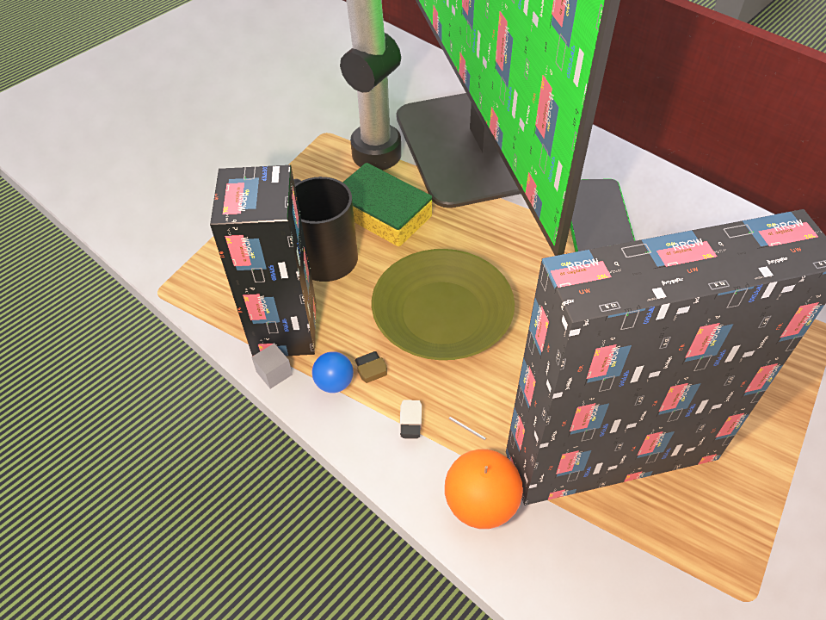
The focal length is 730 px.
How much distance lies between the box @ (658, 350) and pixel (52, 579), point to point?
roughly 117.1 cm
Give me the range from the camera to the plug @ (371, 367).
roughly 77.4 cm
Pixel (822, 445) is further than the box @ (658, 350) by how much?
roughly 20.5 cm
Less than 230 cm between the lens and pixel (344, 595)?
yes
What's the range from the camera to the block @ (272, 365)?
roughly 75.6 cm
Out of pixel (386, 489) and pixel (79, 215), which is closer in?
pixel (386, 489)
